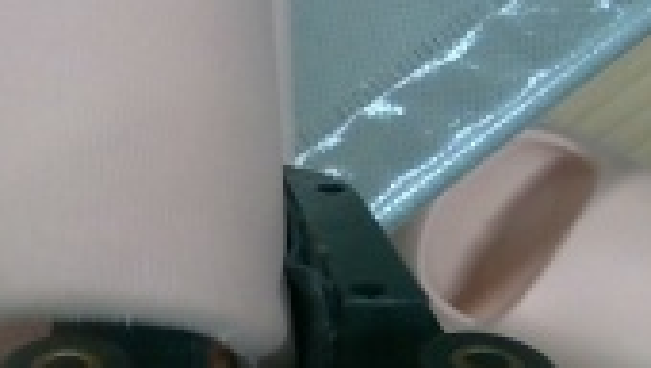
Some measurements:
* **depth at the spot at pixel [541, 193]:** 37 centimeters
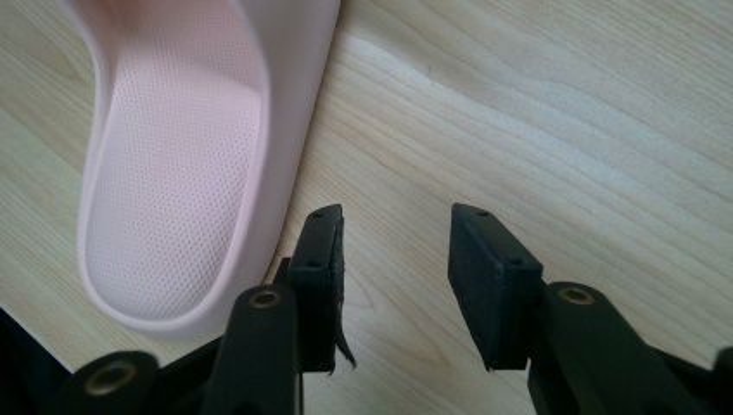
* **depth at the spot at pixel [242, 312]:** 7 centimeters
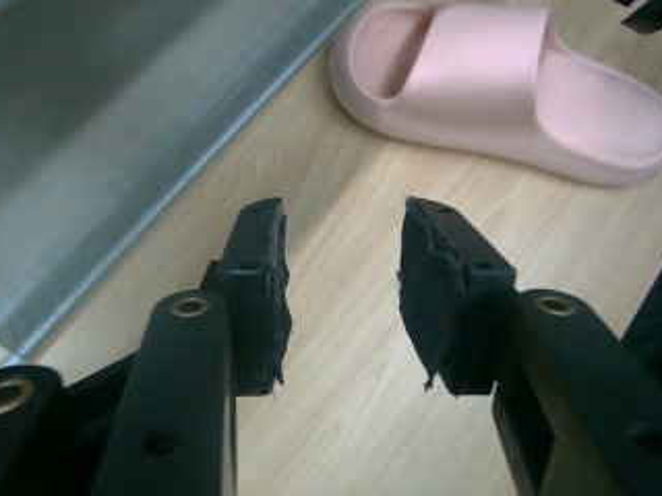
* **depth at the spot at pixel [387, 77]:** 32 centimeters
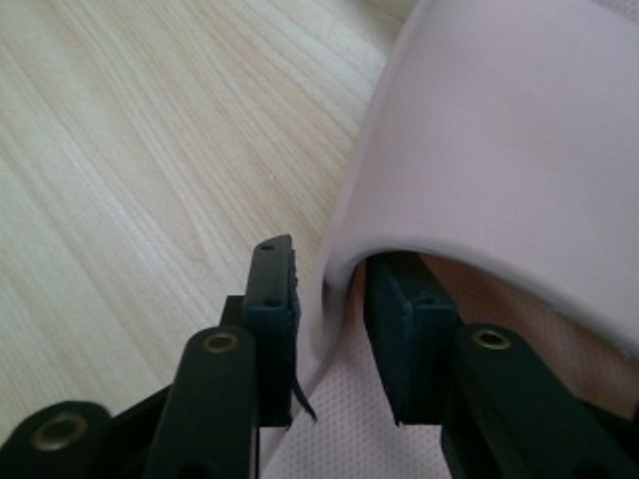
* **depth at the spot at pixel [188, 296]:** 15 centimeters
